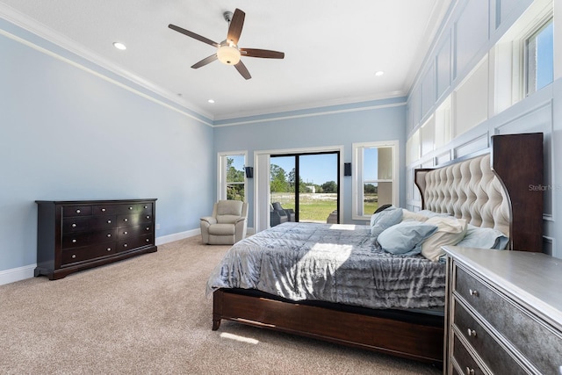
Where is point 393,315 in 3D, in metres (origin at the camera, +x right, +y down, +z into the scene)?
(0.73, 0.82, 1.50)

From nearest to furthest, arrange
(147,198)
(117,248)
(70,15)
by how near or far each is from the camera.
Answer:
(70,15), (117,248), (147,198)

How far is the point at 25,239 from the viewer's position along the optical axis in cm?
293

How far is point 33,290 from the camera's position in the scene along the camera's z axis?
8.47 ft

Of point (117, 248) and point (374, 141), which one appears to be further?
point (374, 141)

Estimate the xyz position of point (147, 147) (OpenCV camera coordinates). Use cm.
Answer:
(-259, -77, 455)

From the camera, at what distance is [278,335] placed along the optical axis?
1836mm

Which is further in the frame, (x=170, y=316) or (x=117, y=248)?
(x=117, y=248)

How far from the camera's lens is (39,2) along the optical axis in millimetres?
2584

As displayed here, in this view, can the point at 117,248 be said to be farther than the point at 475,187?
Yes

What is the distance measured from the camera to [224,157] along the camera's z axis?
643 cm

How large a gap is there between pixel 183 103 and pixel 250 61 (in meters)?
2.43

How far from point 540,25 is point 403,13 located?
1685 mm

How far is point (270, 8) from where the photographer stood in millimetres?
2623

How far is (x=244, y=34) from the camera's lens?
10.1ft

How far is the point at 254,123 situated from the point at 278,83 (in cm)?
171

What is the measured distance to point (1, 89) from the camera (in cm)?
272

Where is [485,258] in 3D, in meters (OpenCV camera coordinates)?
(0.91, 0.32, 1.04)

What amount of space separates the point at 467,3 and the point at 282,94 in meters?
3.31

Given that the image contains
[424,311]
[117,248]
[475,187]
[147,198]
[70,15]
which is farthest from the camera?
[147,198]

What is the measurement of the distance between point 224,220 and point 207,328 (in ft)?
10.8

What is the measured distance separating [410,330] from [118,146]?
4.69 meters

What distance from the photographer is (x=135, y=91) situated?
4293 mm
